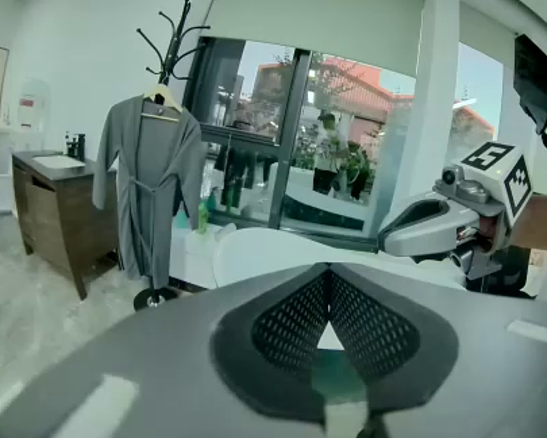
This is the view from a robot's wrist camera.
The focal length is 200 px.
Please tell me the depth of the spot at (342, 49) as seen from the camera. Use a full sentence.

The depth of the spot at (342, 49) is 36.6 inches.

Does the robe at pixel (147, 179) sit beyond the 90 inches mark from the camera? Reply YES or NO.

NO

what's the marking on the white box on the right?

black and white square tag patterns

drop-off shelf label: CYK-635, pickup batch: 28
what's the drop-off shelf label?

the drop-off shelf label is CYK-635.

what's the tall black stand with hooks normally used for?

it's normally used for hanging up coats and other clothes.

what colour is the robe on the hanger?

the robe is grey.

